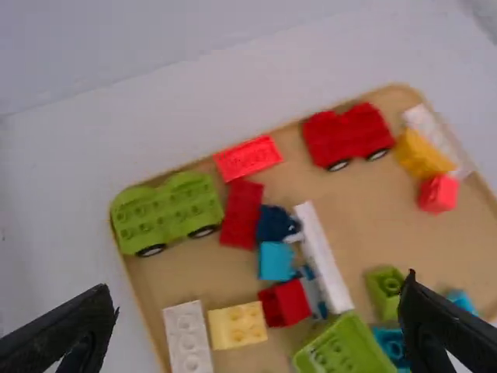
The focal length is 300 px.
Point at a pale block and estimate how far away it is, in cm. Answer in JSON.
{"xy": [238, 325], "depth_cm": 25.8}
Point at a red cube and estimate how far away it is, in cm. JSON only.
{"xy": [439, 195], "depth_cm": 30.4}
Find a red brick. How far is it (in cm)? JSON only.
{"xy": [285, 301], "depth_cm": 26.0}
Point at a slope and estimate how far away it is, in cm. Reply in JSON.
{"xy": [423, 155], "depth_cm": 31.9}
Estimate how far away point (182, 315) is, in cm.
26.1
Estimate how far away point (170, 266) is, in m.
0.29
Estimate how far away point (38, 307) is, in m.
0.27
